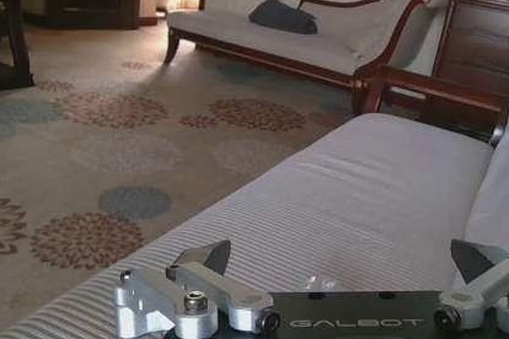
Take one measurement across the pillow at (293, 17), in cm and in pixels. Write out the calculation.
Physical size ≈ 43.3 cm
Opposite edges: (255, 8), (315, 23)
Size in the image = √((315 − 255)² + (23 − 8)²) = 62 px
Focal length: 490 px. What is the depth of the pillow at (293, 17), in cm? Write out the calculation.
Depth = focal length × physical size ÷ size in the image = 490 × 43.3 ÷ 62 = 342.2 cm
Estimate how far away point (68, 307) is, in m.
0.55
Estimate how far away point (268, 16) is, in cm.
339.6
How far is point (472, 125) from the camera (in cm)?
294.2
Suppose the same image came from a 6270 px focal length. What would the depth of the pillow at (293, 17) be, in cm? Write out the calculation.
Depth = focal length × physical size ÷ size in the image = 6270 × 43.3 ÷ 62 = 4378.9 cm
